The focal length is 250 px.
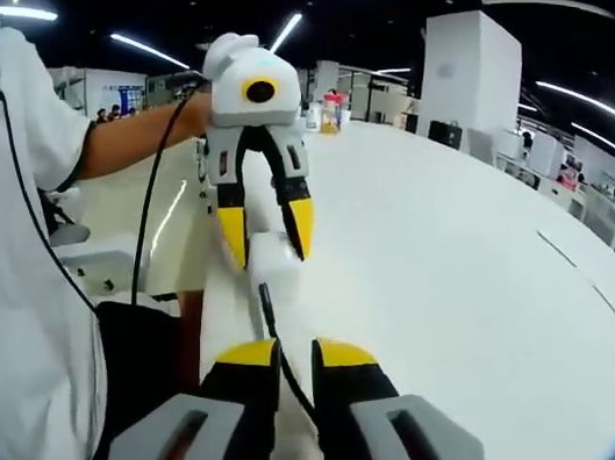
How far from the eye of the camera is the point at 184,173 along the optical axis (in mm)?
2673

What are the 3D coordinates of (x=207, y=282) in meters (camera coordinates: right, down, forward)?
(-0.084, 0.045, 0.192)

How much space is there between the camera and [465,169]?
74.6 cm

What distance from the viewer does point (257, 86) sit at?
0.554 feet

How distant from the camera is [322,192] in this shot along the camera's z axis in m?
0.39

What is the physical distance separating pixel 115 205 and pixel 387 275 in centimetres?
252.9

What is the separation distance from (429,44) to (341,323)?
4017 mm

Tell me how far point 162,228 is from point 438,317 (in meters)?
1.93

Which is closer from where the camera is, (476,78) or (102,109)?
(476,78)

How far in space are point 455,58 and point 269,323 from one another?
3.62m

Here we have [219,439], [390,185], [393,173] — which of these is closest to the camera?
[219,439]

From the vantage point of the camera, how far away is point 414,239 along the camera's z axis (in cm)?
28.0

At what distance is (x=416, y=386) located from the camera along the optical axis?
123mm

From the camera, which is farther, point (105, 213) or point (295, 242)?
point (105, 213)

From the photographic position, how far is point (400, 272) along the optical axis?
0.740 ft

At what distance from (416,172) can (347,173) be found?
0.21 meters

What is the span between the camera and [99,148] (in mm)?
230

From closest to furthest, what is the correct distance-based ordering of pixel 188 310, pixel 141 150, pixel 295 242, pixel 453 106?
1. pixel 295 242
2. pixel 141 150
3. pixel 188 310
4. pixel 453 106

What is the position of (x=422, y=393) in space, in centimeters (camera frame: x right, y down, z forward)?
(7.5, 10.3, 11.8)

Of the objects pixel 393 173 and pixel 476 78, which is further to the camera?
pixel 476 78

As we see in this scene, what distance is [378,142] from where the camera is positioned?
3.062 ft

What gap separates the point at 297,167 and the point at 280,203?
0.116 ft

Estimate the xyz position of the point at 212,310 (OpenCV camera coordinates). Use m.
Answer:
(-0.071, 0.060, 0.167)
